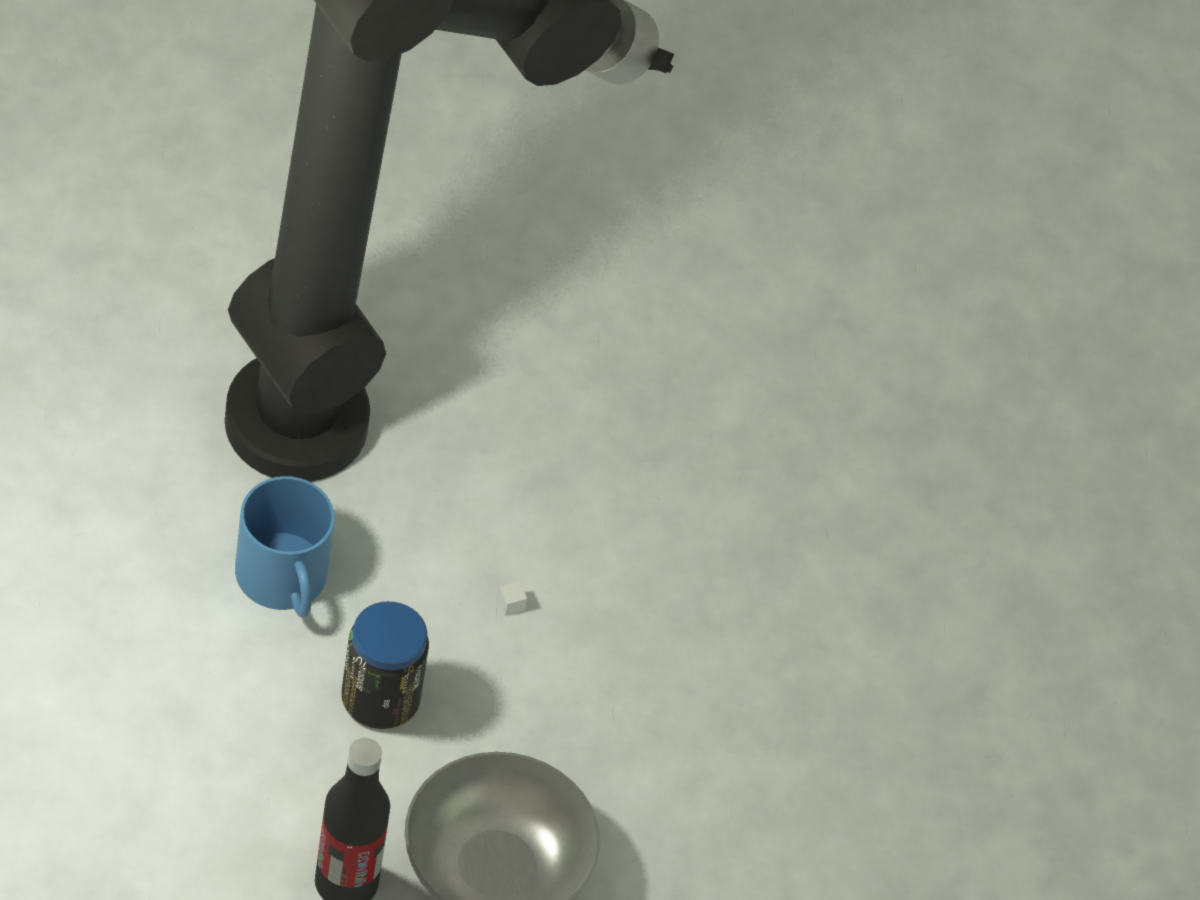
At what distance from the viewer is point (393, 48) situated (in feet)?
15.995

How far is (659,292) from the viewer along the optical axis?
5.566m

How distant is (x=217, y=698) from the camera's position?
5232 millimetres

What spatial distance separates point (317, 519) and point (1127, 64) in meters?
1.082

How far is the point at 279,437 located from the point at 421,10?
658 millimetres

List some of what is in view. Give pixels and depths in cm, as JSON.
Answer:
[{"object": "bowl", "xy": [501, 831], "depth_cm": 517.9}, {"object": "jar", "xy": [385, 665], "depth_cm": 514.0}]

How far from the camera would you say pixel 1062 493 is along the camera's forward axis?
5.480 meters

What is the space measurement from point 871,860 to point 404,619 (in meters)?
0.500

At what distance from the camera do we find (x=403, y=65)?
5.697 meters

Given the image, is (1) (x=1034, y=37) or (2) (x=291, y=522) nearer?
(2) (x=291, y=522)

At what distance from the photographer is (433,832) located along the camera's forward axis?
16.914 ft

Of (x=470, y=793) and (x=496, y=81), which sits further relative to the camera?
(x=496, y=81)

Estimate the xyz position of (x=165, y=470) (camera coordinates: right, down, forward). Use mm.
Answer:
(-425, 20, 5375)

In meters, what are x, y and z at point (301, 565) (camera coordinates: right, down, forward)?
(-0.284, 0.110, 5.228)

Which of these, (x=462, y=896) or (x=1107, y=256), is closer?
(x=462, y=896)

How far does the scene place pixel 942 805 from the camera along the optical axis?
17.240 feet

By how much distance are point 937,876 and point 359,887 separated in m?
0.556

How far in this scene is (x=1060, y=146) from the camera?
5733 mm
